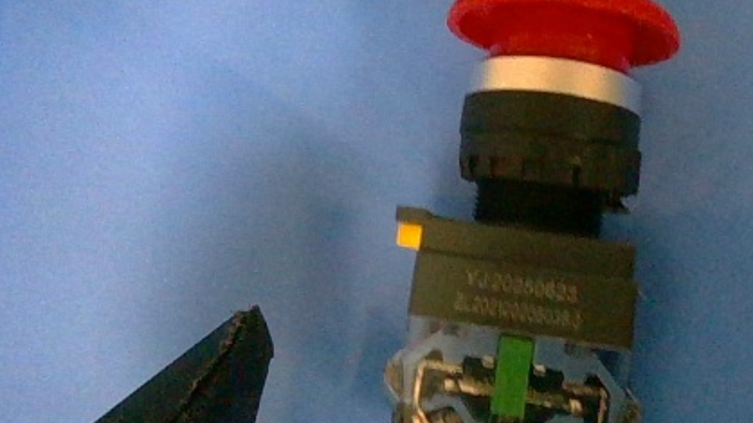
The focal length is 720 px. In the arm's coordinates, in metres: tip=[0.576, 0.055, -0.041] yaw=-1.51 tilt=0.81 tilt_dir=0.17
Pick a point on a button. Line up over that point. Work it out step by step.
Button: at (528, 267)
Spot straight below the gripper: (545, 319)
Gap right in the picture ≈ -0.003 m
Gap up in the picture ≈ 0.007 m
Picture right, in the arm's axes = (cos(yaw), sin(yaw)) = (cos(-1.51), sin(-1.51)) = (0.061, -0.998)
Picture up, in the arm's axes = (-sin(yaw), cos(yaw)) = (0.998, 0.061)
Move = gap right × picture right + gap up × picture up = -0.003 × (0.061, -0.998) + 0.007 × (0.998, 0.061) = (0.007, 0.003) m
Goal = tip + move = (0.576, 0.055) + (0.007, 0.003) = (0.583, 0.058) m
Length of the move = √(0.007² + 0.003²) = 0.008 m
Lined up before moving (within 0.02 m)? 0.008 < 0.02, so yes
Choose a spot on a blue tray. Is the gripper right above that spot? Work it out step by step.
Blue tray: at (107, 139)
Spot straight below the gripper: (545, 319)
Gap right in the picture ≈ -0.091 m
Gap up in the picture ≈ 0.038 m
Picture right, in the arm's axes = (cos(yaw), sin(yaw)) = (cos(-1.51), sin(-1.51)) = (0.061, -0.998)
Picture up, in the arm's axes = (-sin(yaw), cos(yaw)) = (0.998, 0.061)
Move = gap right × picture right + gap up × picture up = -0.091 × (0.061, -0.998) + 0.038 × (0.998, 0.061) = (0.032, 0.093) m
Goal = tip + move = (0.576, 0.055) + (0.032, 0.093) = (0.608, 0.148) m
Length of the move = √(0.032² + 0.093²) = 0.098 m
Lined up (within 0.02 m)? 0.098 ≥ 0.02, so no
